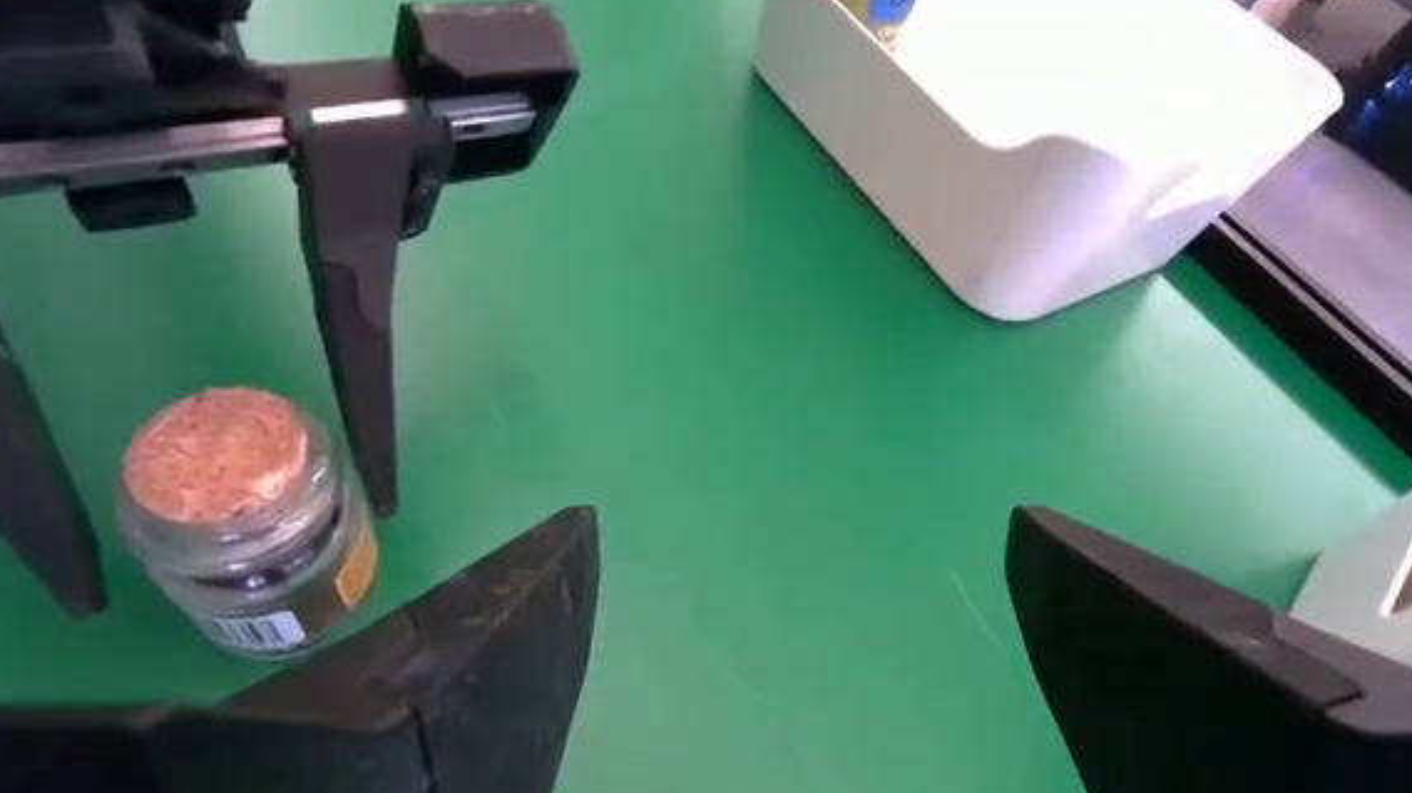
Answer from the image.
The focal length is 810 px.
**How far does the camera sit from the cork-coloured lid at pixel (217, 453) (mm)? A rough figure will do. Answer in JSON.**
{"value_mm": 147}

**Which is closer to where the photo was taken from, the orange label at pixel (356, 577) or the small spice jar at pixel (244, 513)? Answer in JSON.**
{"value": "small spice jar"}

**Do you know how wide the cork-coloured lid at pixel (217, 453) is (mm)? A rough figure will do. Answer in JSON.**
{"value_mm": 31}

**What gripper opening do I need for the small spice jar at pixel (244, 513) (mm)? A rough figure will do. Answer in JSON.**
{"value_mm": 54}

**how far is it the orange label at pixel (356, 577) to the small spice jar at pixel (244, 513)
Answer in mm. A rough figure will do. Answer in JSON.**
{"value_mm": 34}

